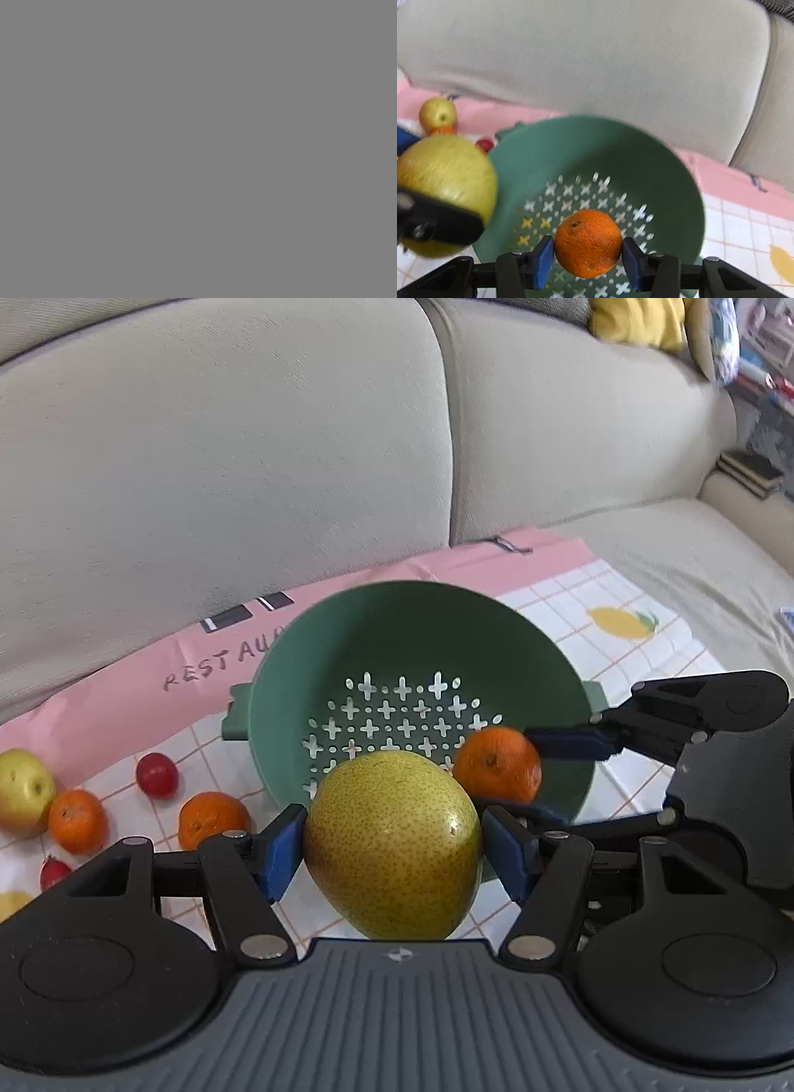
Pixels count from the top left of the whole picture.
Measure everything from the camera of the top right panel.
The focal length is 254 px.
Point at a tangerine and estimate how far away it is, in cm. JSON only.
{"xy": [588, 242], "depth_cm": 13.2}
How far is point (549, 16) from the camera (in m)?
0.359
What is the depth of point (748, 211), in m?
0.323
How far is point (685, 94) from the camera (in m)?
0.382
